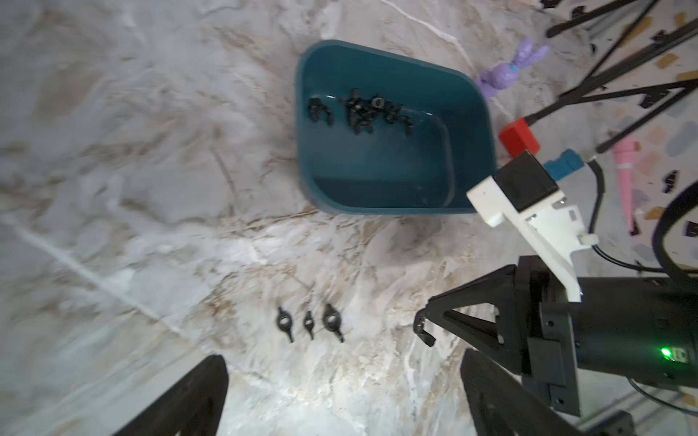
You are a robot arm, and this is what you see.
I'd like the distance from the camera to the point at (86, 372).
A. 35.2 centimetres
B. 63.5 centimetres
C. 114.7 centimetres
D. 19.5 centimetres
D
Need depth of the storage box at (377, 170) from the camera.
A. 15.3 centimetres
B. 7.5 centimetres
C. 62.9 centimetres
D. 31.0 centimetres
D
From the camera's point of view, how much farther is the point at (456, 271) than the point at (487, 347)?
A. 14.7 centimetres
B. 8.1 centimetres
A
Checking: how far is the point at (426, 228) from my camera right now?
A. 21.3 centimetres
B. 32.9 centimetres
B
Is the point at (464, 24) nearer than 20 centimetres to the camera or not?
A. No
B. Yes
A
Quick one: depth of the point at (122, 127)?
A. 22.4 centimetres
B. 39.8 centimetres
A
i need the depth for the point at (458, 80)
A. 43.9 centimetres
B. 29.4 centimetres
B
